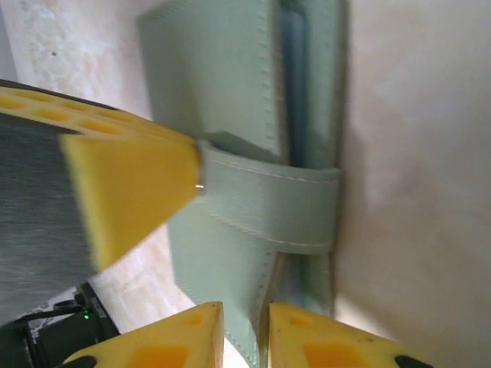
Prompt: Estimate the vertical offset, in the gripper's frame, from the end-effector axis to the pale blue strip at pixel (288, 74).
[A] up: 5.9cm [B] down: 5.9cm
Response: A

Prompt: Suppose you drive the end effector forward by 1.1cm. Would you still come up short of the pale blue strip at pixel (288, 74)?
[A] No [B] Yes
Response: B

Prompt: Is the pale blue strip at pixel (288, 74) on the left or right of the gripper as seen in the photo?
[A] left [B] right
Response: B

